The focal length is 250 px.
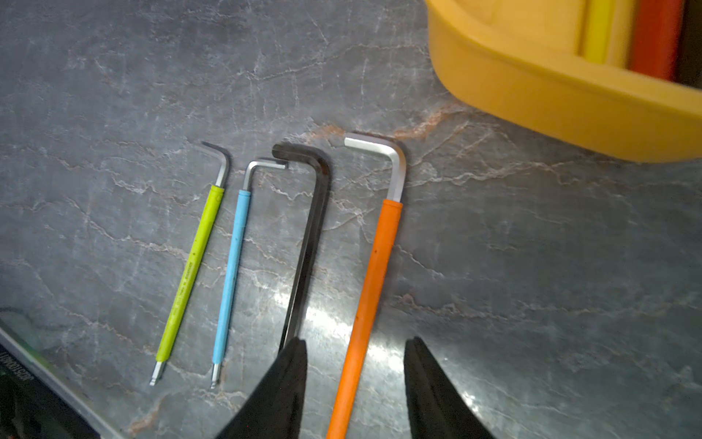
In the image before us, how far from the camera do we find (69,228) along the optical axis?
20.7 cm

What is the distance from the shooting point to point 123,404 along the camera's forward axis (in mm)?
185

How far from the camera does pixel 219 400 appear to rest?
0.544ft

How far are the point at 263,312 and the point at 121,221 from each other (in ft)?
0.455

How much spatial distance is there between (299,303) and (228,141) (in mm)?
116

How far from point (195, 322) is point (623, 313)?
24.9cm

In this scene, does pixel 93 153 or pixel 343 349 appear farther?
pixel 93 153

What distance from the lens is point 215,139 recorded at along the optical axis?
6.97 inches

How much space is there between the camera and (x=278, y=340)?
0.158 metres

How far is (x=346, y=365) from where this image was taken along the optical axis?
0.138 metres

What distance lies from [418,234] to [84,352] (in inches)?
10.75

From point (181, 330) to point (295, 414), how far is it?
139 mm

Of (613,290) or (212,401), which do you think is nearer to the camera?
(613,290)

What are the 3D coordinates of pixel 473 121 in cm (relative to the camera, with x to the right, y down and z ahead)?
(6.9, -4.9, 13.8)

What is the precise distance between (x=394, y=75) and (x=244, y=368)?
0.199 metres

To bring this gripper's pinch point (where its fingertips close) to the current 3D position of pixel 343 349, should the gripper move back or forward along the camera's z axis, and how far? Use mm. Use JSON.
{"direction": "forward", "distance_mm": 53}

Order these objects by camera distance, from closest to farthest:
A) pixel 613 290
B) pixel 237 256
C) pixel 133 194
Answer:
pixel 613 290
pixel 237 256
pixel 133 194

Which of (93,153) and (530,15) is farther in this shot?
(93,153)

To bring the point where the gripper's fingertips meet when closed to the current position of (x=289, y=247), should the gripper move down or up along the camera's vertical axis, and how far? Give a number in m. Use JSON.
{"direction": "up", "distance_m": 0.031}

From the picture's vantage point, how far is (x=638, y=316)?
117mm

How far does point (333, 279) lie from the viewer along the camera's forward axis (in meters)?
0.152

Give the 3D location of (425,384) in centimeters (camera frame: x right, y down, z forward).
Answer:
(2.2, 4.5, 7.1)

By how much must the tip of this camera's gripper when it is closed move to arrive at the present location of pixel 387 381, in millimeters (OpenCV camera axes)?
(20, 38, 46)

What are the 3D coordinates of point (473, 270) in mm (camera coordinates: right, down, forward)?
(67, 28, 134)

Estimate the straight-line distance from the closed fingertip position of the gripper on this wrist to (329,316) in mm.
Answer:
58

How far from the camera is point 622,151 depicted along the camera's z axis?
0.105 meters

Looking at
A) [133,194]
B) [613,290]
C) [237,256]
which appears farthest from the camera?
[133,194]
